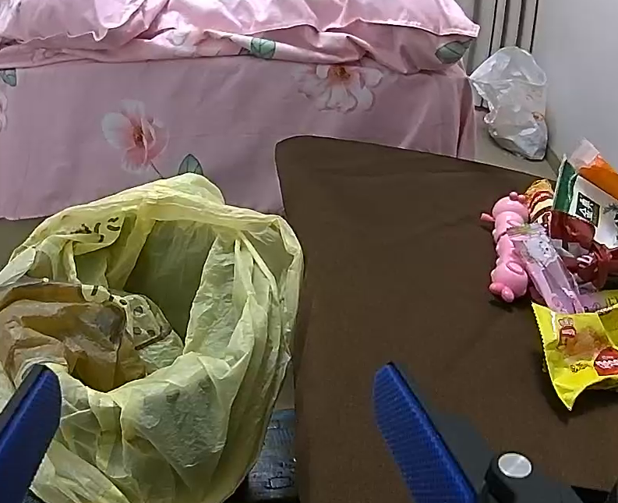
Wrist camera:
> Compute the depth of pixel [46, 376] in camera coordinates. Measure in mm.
Approximately 98 mm
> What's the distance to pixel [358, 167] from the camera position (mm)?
Approximately 504 mm
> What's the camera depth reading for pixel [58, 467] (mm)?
Approximately 245 mm
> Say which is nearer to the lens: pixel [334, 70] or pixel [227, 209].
Pixel [227, 209]
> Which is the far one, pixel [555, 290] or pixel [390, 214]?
Pixel [390, 214]
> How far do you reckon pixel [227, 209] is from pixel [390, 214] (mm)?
Approximately 149 mm
